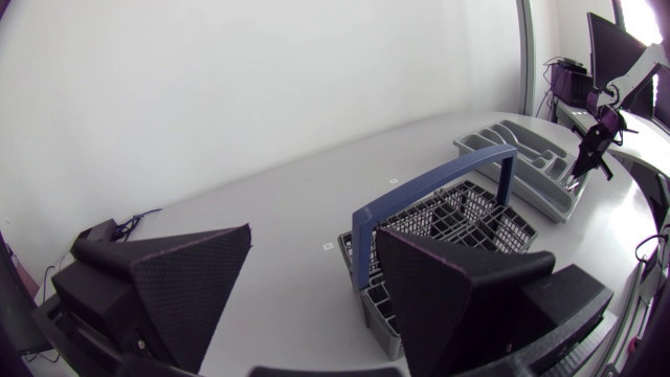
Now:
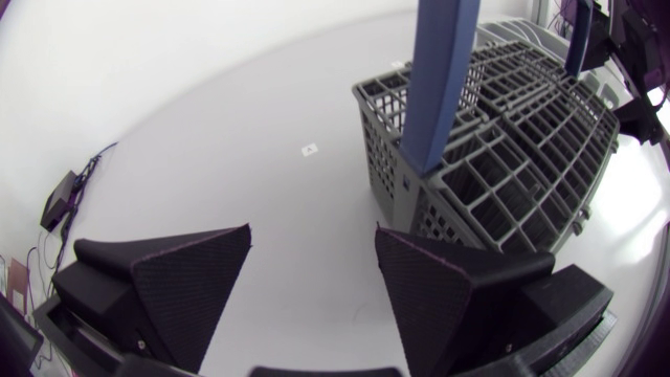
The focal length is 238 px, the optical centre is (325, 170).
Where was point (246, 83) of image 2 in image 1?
[280, 187]
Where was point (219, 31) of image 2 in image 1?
[259, 139]
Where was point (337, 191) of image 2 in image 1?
[344, 273]
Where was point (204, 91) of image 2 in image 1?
[245, 187]
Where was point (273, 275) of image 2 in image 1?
[301, 320]
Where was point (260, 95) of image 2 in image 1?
[292, 201]
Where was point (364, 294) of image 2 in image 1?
[357, 331]
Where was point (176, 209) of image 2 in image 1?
hidden
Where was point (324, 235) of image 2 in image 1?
[334, 298]
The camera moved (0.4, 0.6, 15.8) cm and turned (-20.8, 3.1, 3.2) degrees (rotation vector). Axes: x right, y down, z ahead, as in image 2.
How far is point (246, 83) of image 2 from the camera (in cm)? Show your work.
In image 1: (280, 187)
Lens distortion: too large to triangulate
Depth ≈ 44.5 cm
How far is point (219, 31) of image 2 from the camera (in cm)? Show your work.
In image 1: (259, 139)
Lens distortion: too large to triangulate
Depth ≈ 45.0 cm
